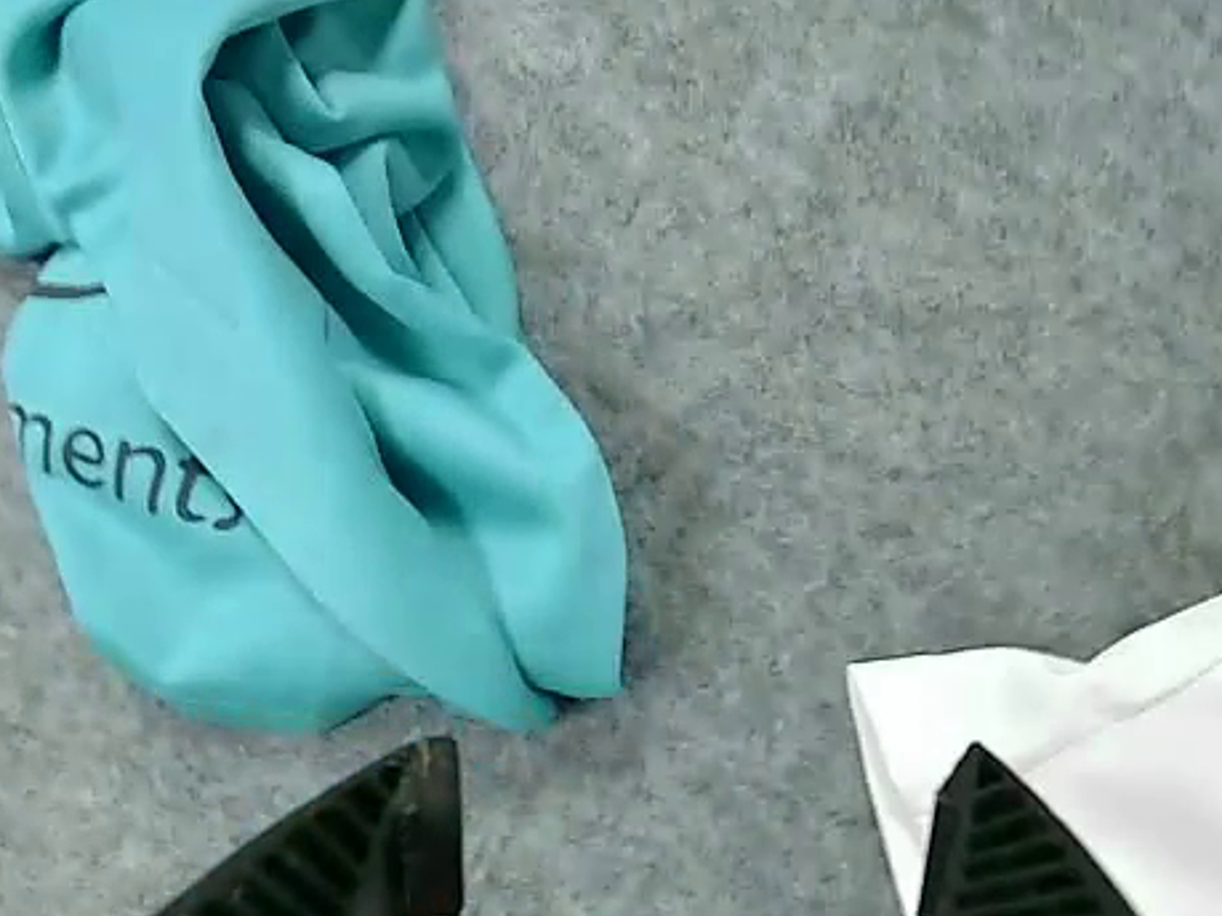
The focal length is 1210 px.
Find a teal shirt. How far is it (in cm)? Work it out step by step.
Pixel: (299, 355)
Endpoints: (13, 416), (507, 256)
Size in the image = sqrt((507 - 13)^2 + (416 - 256)^2) = 519 px
True size ≈ 11.6 cm
Depth = focal length * true size / size in the image = 1210 * 11.6 / 519 = 27.0 cm
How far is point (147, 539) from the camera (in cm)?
25.9
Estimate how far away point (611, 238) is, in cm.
28.8
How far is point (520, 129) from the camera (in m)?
0.29
